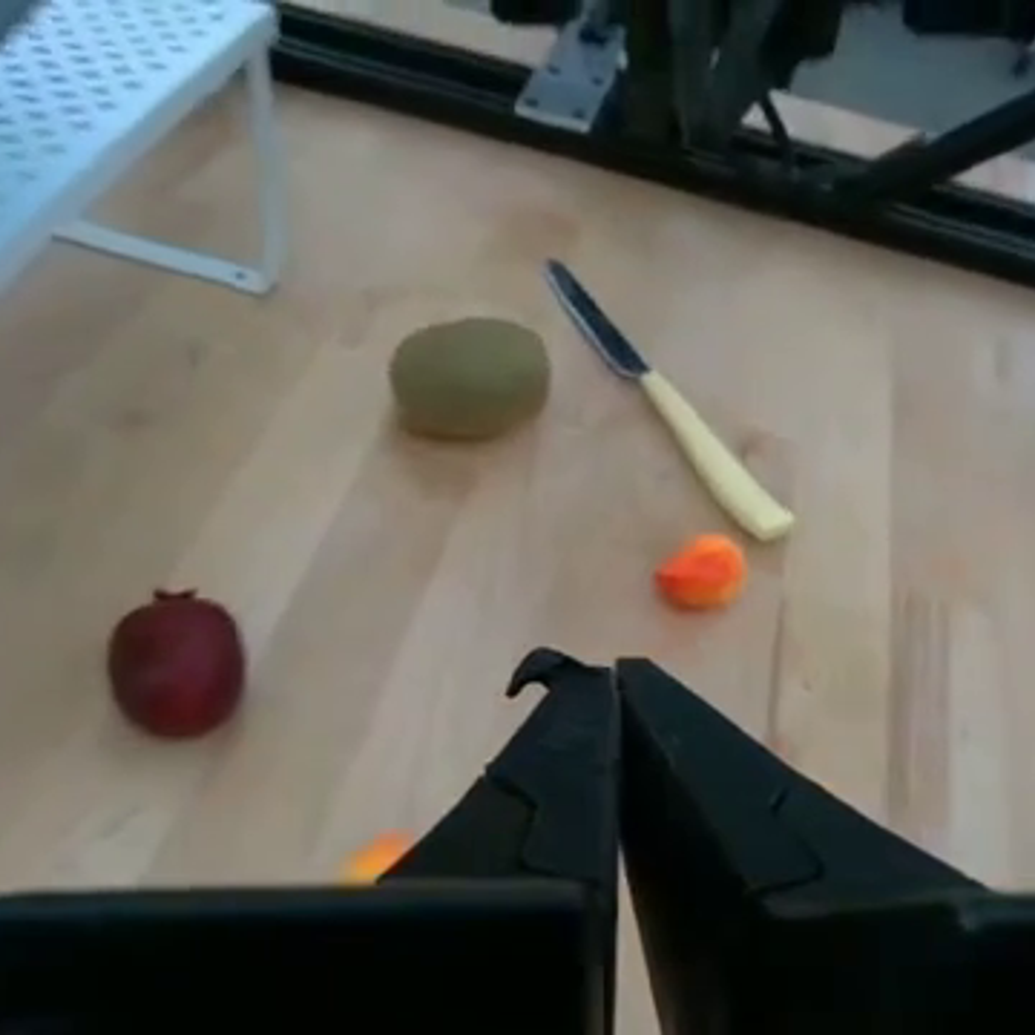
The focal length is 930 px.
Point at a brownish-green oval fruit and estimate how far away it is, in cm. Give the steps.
Location: (470, 369)
Edge pixels: (392, 379), (547, 379)
Apparent size = 547 - 392 = 155 px
True size ~ 6.8 cm
Distance = focal length * true size / apparent size = 930 * 6.8 / 155 = 40.8 cm
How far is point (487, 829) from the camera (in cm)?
6.6
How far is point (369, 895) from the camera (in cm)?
3.6
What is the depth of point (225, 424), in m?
0.413
